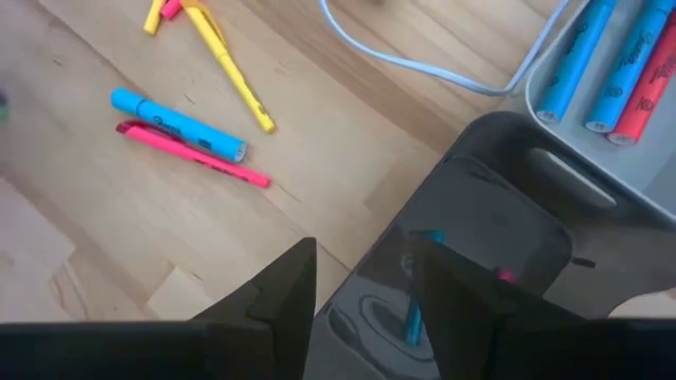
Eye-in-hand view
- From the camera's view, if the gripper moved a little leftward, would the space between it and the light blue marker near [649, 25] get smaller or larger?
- larger
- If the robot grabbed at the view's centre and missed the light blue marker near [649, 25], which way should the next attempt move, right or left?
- right
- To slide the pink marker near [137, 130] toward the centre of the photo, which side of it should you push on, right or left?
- left
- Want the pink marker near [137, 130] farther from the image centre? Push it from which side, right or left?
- right
